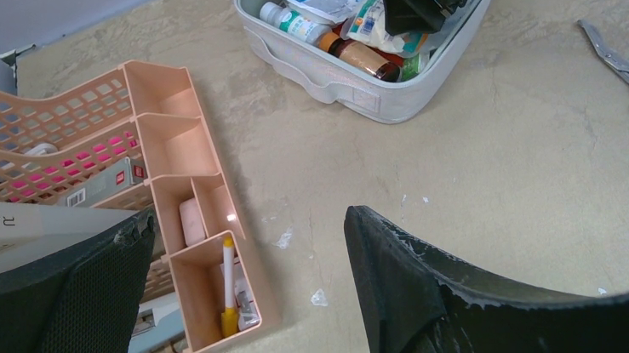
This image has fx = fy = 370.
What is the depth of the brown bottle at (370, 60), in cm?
44.7
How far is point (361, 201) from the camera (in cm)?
40.1
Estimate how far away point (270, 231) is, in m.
0.407
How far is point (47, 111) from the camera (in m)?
0.445
